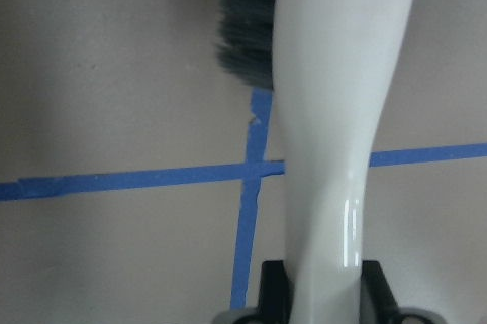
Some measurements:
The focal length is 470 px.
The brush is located 91 mm from the end effector's fingertips.
